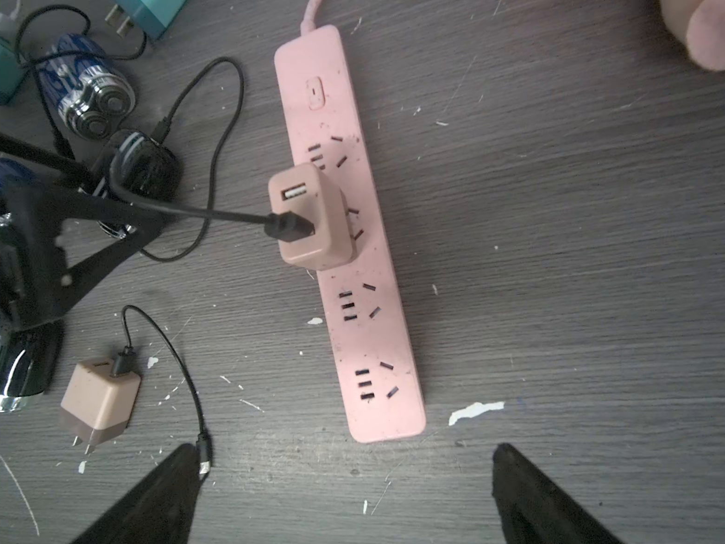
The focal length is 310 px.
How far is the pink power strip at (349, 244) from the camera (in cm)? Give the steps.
Real size: about 23.0 cm
Edges: (305, 34), (391, 439)
Size in pixels = sqrt((391 - 305)^2 + (439 - 34)^2) = 414 px
Depth = focal length * real size / size in pixels = 310 * 23.0 / 414 = 17.2 cm
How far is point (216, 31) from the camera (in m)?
0.24
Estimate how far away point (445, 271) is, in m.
0.19
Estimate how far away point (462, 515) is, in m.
0.19
